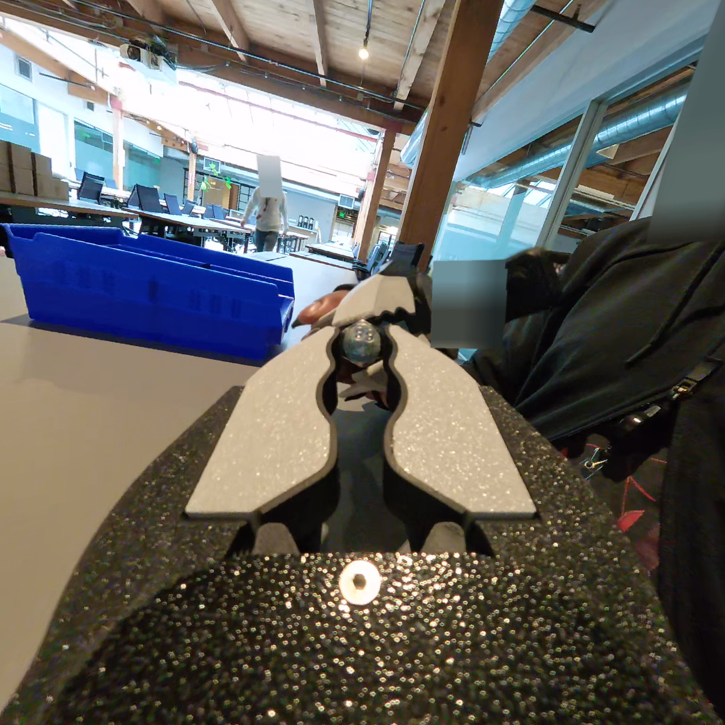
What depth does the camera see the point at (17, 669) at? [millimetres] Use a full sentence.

The point at (17, 669) appears at a camera distance of 120 mm.

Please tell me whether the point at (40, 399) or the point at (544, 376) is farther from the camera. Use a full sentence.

Between the point at (40, 399) and the point at (544, 376), the one lying at greater depth is the point at (544, 376).

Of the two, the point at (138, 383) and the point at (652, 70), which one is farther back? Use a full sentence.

When the point at (138, 383) and the point at (652, 70) are compared by camera distance, the farther is the point at (652, 70).

